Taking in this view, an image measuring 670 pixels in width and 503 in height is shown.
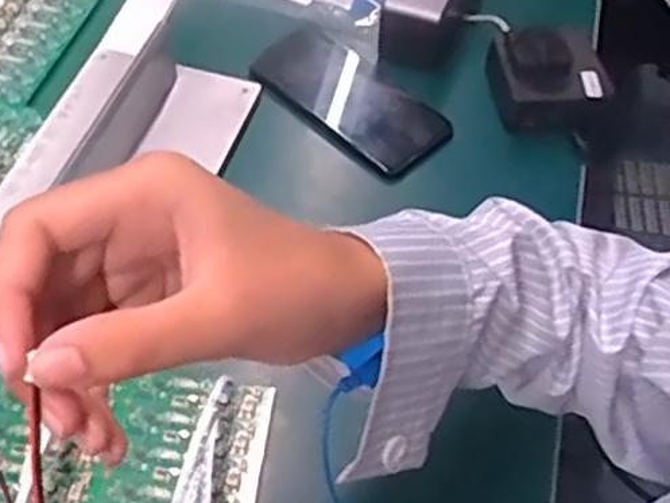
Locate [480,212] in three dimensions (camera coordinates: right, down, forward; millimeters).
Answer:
(63, -18, 385)

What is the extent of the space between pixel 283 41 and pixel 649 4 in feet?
1.75

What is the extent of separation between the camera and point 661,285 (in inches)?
14.60

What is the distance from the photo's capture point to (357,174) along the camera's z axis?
0.61m

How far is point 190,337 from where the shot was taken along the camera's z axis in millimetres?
219

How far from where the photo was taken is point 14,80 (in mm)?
632

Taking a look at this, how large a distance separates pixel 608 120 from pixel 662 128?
0.07 meters

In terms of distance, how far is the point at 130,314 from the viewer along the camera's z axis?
218mm

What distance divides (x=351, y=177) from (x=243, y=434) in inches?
8.69

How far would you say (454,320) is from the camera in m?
0.31

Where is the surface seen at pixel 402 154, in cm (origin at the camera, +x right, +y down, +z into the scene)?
(4.5, -7.0, 60.1)

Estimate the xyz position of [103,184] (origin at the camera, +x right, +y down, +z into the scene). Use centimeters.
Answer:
(-6.5, -1.9, 22.8)

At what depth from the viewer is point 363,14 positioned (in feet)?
2.26

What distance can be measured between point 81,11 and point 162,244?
51.3 centimetres

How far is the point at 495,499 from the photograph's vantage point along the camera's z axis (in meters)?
0.51

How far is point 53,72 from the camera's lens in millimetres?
637
